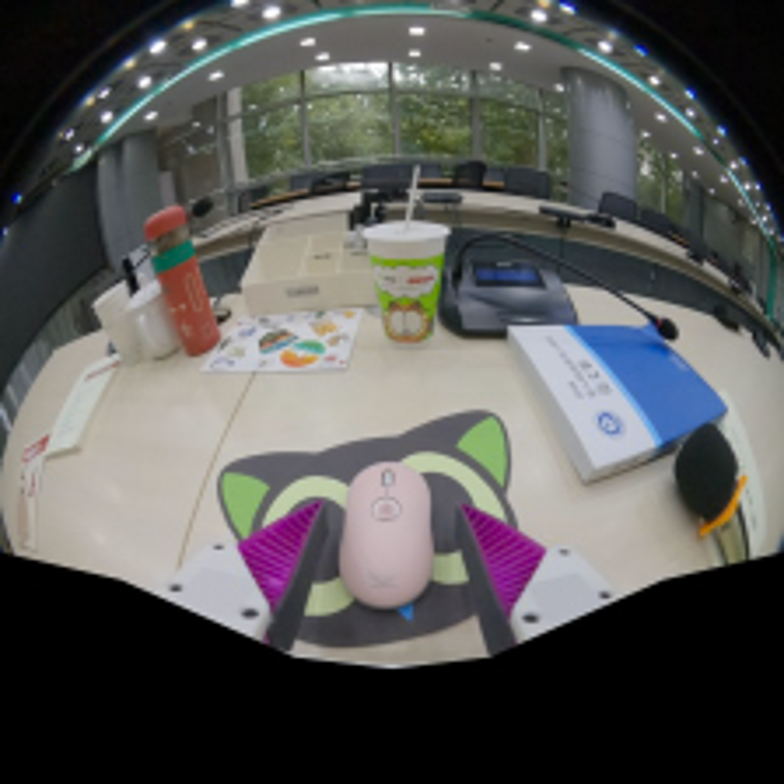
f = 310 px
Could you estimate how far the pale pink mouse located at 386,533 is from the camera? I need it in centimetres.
Estimated at 16.6 centimetres.
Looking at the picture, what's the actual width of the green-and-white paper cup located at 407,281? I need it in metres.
0.065 metres wide.
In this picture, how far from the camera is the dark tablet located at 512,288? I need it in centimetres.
38.2 centimetres.
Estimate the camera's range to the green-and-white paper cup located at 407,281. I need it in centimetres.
Roughly 29.4 centimetres.
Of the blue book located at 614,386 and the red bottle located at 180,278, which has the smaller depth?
The blue book, it seems.
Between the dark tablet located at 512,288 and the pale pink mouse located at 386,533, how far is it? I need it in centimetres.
Around 35.3 centimetres, point to point.
